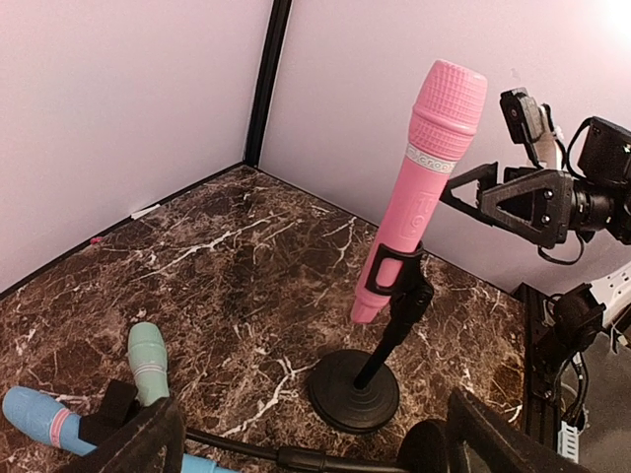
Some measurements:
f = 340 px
tip-to-pink microphone @ (x=419, y=187) offset: right 0.072 metres, then up 0.029 metres, then forward 0.151 metres
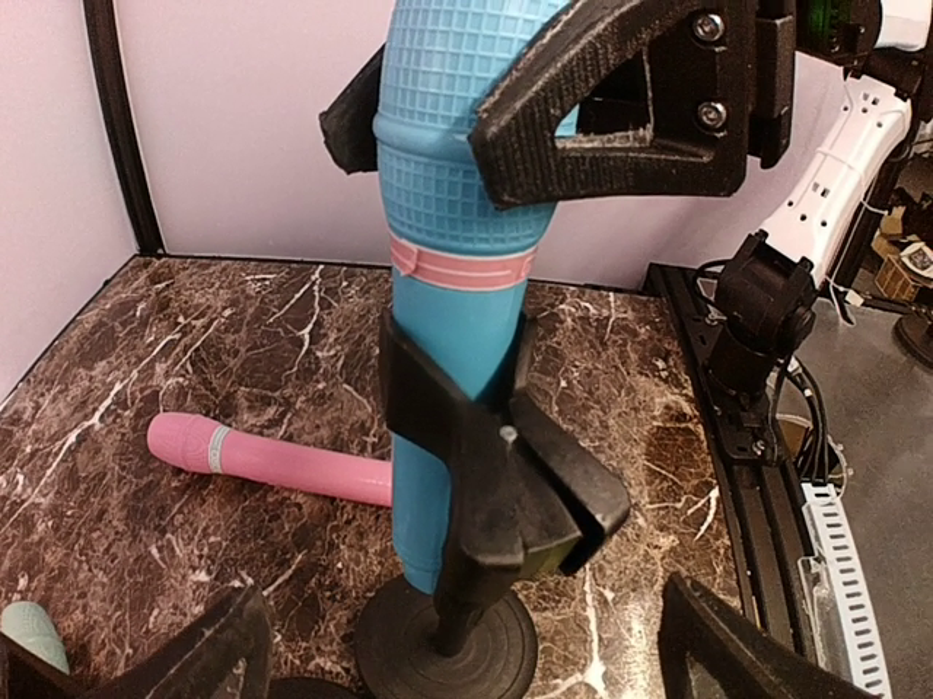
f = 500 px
tip-to-blue microphone @ (x=438, y=291) offset: left 0.006 metres, then up 0.054 metres, then forward 0.045 metres
